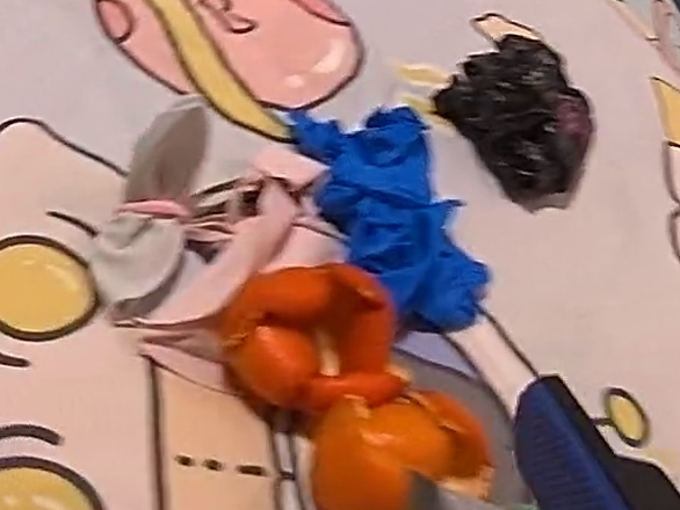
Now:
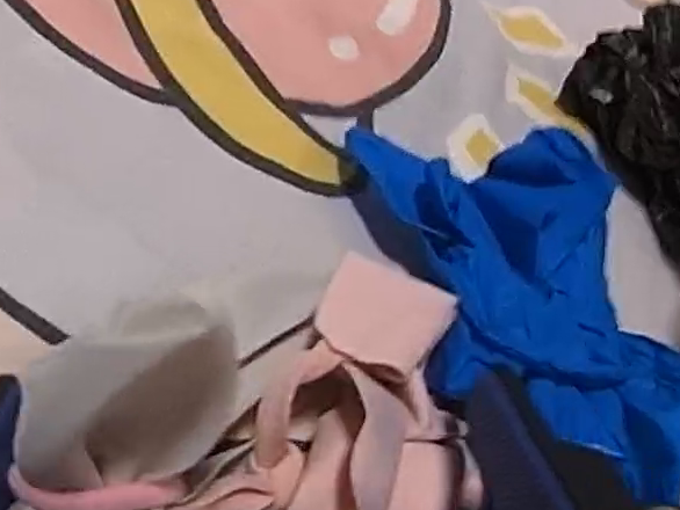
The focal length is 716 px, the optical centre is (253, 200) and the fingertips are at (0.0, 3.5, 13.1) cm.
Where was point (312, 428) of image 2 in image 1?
[251, 202]
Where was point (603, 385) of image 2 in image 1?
[405, 206]
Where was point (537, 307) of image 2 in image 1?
[373, 174]
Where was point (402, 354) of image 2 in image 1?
[296, 179]
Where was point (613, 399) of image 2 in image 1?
[409, 212]
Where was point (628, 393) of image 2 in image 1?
[423, 213]
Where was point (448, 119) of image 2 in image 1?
[353, 113]
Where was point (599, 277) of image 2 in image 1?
[423, 174]
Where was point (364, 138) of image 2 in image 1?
[301, 119]
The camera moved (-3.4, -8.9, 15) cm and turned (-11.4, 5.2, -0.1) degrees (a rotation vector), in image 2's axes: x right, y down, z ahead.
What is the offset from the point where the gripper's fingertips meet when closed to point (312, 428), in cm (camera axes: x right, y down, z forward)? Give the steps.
Match in image 1: (251, 202)
Lens distortion: small
With the camera's turn undone = (251, 202) rotated by (11.4, -5.2, 0.1) degrees = (185, 57)
Disparity in y = 57 − 428 = -371 px
Pixels from centre = 57 − 200 = -143 px
Depth = (focal length × move down − pixels from centre × move ahead) ÷ disparity = (716 × (-8.9) − (-143) × 15) ÷ (-371) = (-6372.4 − (-2145)) ÷ (-371) = -4227.4 ÷ (-371) = 11.4 cm
Right of the camera ≈ 1.0 cm
Down from the camera ≈ 3.8 cm
From the fingertips = (right, down, depth) − fingertips = (1.0, 3.8, 11.4) − (0.0, 3.5, 13.1) = (1.0, 0.3, -1.7) cm
Between the fingers? yes
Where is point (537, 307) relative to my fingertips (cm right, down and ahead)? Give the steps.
Match in image 1: (373, 174)
Lens distortion: large, but it mostly cancels out here
With the camera's turn undone = (373, 174) rotated by (11.4, -5.2, 0.1) degrees = (309, 30)
Disparity in y = 30 − 307 = -277 px
Pixels from centre = 30 − 200 = -170 px
Depth = (focal length × move down − pixels from centre × move ahead) ÷ disparity = (716 × (-8.9) − (-170) × 15) ÷ (-277) = (-6372.4 − (-2550)) ÷ (-277) = -3822.4 ÷ (-277) = 13.8 cm
Right of the camera ≈ 5.9 cm
Down from the camera ≈ 2.2 cm
From the fingertips = (right, down, depth) − fingertips = (5.9, 2.2, 13.8) − (0.0, 3.5, 13.1) = (5.9, -1.3, 0.7) cm
Between the fingers? no
